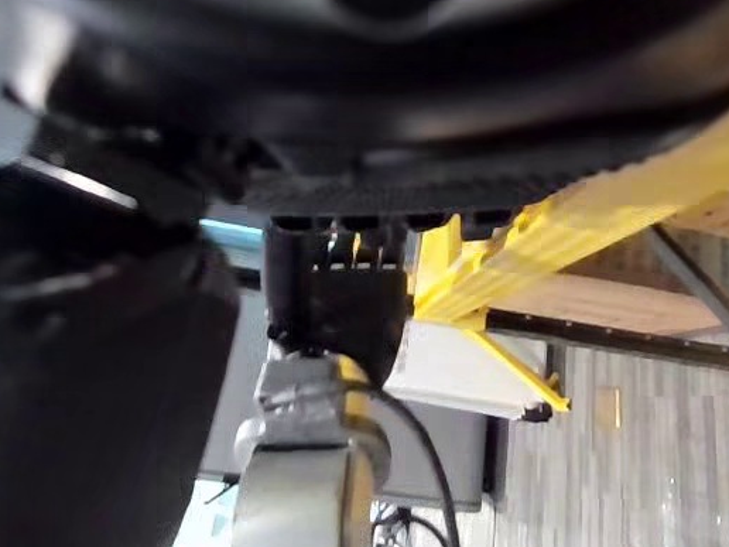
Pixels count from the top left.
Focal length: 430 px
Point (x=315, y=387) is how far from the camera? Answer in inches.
9.4 inches

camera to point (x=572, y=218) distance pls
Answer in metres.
0.173 metres

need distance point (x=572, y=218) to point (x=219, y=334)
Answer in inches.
6.1 inches

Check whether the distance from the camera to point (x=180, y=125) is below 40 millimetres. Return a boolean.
false

